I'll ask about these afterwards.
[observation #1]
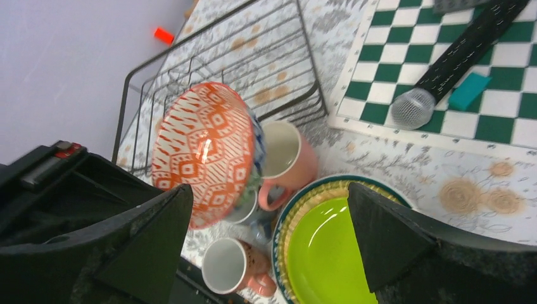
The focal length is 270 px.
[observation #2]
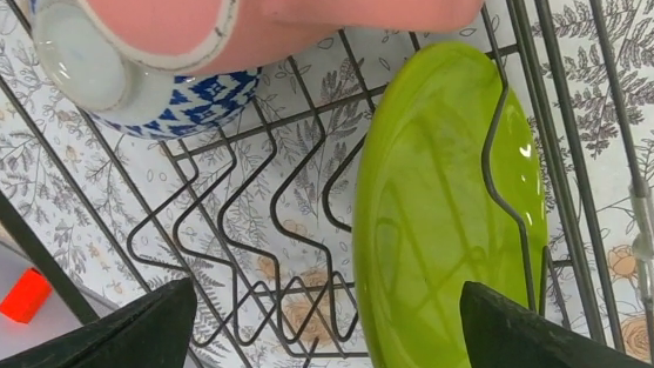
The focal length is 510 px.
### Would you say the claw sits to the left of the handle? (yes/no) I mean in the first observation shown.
No.

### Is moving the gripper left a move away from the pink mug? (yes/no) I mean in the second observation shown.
No.

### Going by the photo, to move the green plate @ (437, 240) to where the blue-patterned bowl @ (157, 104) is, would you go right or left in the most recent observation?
Left.

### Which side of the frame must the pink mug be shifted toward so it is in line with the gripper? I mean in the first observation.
Left.

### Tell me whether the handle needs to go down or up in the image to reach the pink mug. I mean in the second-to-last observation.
Up.

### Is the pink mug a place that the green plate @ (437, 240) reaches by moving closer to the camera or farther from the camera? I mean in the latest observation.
Closer.

